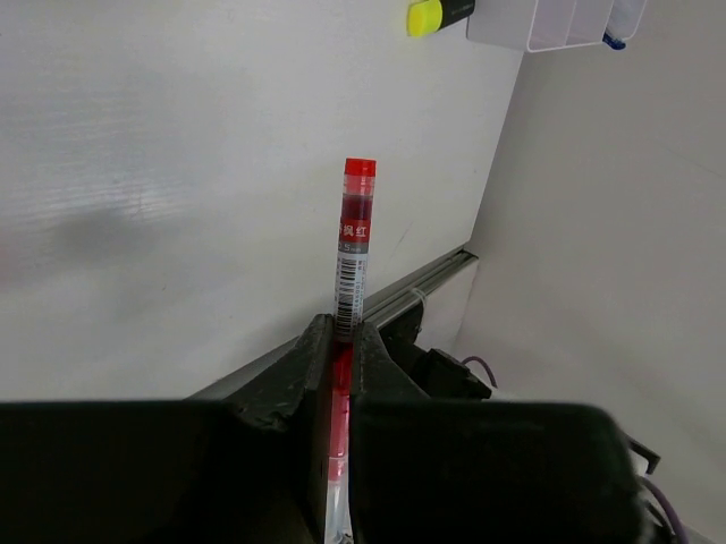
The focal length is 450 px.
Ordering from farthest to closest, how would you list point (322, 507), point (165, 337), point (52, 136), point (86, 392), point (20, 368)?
point (165, 337) > point (86, 392) > point (20, 368) > point (52, 136) > point (322, 507)

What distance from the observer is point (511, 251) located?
769 millimetres

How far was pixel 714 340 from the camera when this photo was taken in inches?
24.51

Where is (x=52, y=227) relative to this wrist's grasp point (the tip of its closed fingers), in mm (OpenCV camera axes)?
(-154, -42, 79)

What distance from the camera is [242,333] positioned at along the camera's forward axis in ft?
1.259

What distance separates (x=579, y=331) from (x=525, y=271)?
0.431 ft

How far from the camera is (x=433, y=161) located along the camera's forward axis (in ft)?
1.747

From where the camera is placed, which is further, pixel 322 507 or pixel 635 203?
pixel 635 203

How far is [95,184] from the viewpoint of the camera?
236 millimetres

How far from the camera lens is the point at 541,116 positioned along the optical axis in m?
0.675

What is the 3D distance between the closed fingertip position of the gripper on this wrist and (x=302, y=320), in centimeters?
30.5

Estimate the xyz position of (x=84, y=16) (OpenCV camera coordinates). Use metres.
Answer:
(-0.128, -0.119, 0.202)

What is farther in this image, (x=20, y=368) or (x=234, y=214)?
(x=234, y=214)

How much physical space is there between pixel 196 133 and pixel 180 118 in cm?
1.4

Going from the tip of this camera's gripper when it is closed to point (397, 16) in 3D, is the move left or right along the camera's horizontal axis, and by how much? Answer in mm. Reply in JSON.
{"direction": "right", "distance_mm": 35}

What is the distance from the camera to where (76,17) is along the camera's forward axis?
7.87 inches

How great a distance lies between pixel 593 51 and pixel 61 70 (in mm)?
650

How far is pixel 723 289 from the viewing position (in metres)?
0.599

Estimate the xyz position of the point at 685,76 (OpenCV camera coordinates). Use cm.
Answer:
(41.0, -25.4, 55.9)

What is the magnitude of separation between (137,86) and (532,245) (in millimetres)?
653

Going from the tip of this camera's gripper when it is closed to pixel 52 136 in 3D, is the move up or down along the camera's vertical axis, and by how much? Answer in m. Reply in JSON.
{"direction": "up", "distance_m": 0.084}

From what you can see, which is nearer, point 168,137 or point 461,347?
point 168,137

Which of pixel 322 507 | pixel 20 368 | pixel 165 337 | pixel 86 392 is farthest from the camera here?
pixel 165 337

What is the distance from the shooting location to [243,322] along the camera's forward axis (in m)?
0.378

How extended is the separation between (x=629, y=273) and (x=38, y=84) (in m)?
0.725

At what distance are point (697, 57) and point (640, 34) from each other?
0.242 feet

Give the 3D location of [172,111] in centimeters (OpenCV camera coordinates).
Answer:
(-10.9, -9.4, 25.3)
